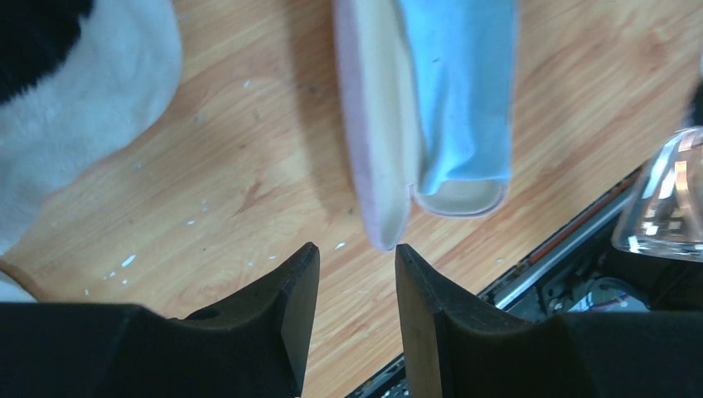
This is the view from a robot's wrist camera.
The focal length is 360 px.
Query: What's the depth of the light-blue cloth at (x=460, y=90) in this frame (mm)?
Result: 218 millimetres.
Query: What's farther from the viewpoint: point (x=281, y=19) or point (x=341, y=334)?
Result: Point (x=341, y=334).
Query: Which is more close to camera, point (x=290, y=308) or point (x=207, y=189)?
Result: Point (x=290, y=308).
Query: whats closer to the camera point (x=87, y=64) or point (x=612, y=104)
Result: Point (x=87, y=64).
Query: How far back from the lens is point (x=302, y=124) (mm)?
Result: 206 millimetres.
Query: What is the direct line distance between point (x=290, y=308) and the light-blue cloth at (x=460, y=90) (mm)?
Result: 180 millimetres.
